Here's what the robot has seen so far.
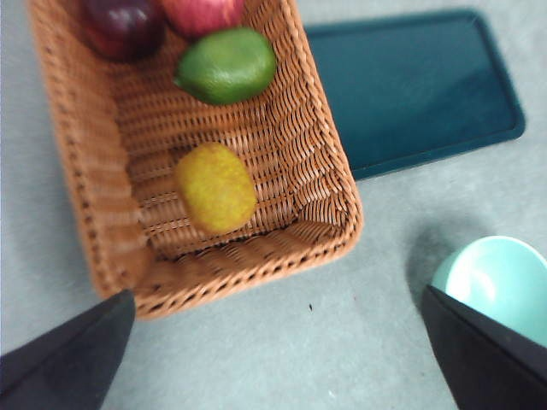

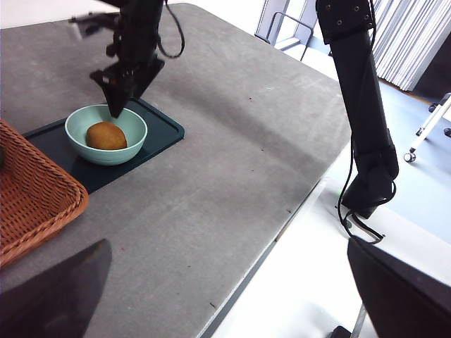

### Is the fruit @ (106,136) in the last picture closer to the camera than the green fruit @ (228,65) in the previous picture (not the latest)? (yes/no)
no

